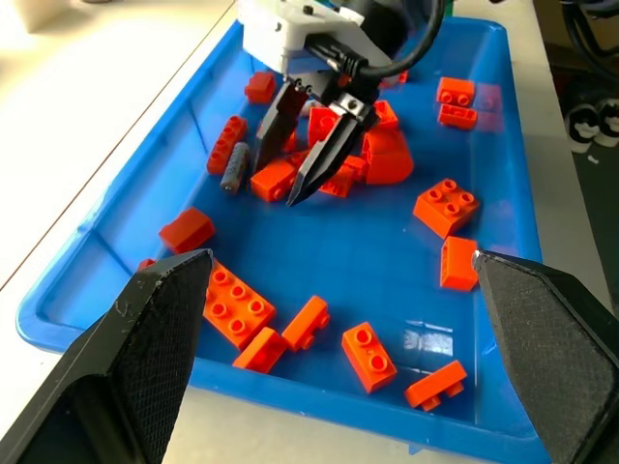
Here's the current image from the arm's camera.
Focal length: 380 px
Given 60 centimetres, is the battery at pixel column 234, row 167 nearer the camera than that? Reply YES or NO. YES
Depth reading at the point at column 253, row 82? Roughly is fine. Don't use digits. thirty-four centimetres
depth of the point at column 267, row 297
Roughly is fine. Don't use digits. twenty-three centimetres
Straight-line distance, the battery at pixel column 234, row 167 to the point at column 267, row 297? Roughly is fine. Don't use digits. ten centimetres
